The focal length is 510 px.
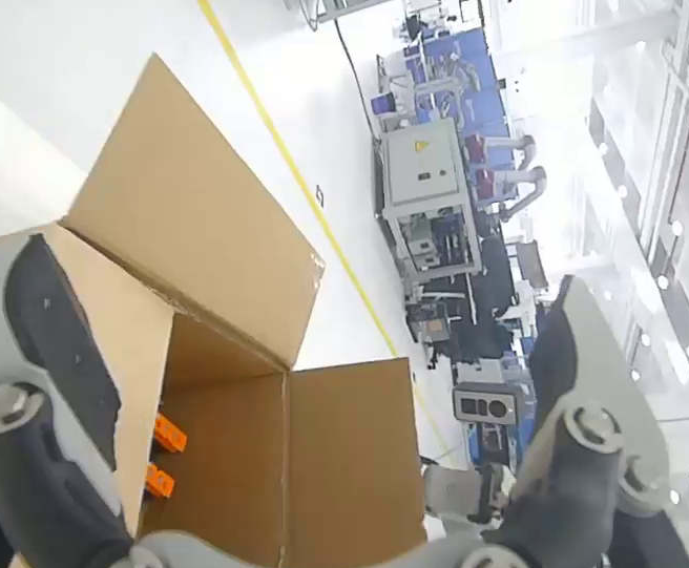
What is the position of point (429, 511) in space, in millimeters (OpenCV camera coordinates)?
(79, 214, 485)

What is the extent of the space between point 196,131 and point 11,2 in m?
1.243

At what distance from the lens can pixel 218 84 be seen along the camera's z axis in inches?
85.97

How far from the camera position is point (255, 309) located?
421 millimetres

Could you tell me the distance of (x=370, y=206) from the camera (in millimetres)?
4831

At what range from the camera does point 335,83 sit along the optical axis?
430.5 centimetres

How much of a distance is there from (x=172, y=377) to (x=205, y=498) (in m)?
0.118

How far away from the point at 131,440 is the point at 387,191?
15.856 feet

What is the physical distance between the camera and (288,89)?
3.075 metres

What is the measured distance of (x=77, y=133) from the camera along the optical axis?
132.0 centimetres

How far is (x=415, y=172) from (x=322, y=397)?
4678 millimetres

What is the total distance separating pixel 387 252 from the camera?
518.4 centimetres

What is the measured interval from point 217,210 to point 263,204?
5.9 cm

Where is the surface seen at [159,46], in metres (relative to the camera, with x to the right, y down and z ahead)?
(-0.678, -0.867, 1.751)

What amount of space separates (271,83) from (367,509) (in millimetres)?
2744

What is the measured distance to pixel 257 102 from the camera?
2.580 meters

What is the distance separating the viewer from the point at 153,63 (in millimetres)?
292

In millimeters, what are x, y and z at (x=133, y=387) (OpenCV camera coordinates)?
(-125, 62, 295)
